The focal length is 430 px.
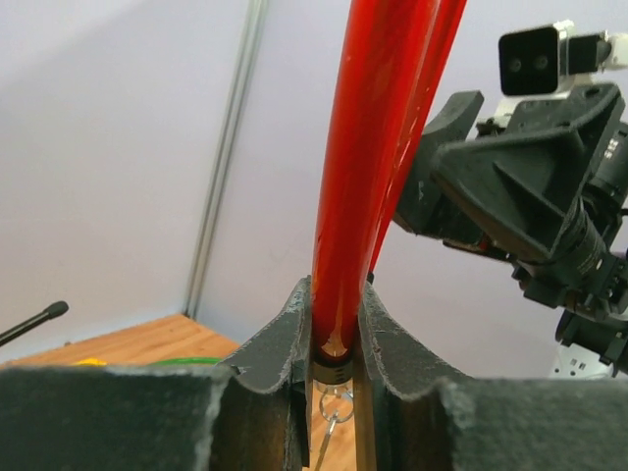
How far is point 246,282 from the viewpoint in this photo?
1.03m

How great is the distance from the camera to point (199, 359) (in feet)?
2.83

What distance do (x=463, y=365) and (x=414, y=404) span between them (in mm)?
839

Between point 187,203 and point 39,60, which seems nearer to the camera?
point 39,60

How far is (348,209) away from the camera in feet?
0.26

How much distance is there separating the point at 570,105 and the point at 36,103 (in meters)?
0.72

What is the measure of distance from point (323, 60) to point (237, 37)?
21.3cm

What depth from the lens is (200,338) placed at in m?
0.96

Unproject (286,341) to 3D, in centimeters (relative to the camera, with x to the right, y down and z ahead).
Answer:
(-0.6, 2.3, 9.1)

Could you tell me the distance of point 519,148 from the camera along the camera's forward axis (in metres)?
0.19

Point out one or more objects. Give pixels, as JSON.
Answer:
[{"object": "key ring", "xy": [337, 407]}, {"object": "red cable", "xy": [364, 147]}]

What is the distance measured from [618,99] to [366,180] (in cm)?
20.0

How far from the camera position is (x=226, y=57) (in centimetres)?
95.3

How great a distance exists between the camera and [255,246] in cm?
101.0

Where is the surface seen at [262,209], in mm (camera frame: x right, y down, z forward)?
(-118, -60, 997)

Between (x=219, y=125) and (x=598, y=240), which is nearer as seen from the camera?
(x=598, y=240)

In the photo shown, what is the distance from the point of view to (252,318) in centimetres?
102.1

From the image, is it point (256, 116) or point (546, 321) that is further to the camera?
point (256, 116)
